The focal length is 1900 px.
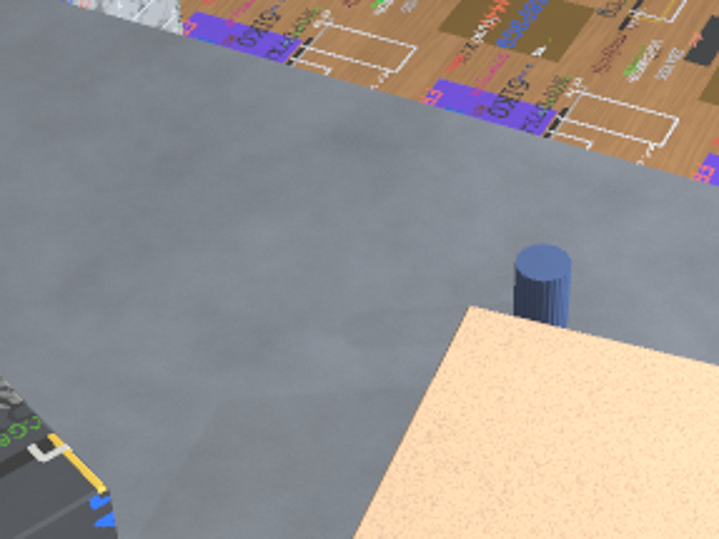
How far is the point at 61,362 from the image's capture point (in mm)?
640

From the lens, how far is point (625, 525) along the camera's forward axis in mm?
534

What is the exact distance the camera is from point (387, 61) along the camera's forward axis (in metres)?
2.349

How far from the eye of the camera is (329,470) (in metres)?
0.600

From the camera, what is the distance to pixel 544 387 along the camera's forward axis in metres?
0.575

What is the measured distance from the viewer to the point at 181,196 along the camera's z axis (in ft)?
2.305

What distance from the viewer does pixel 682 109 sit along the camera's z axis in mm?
2262
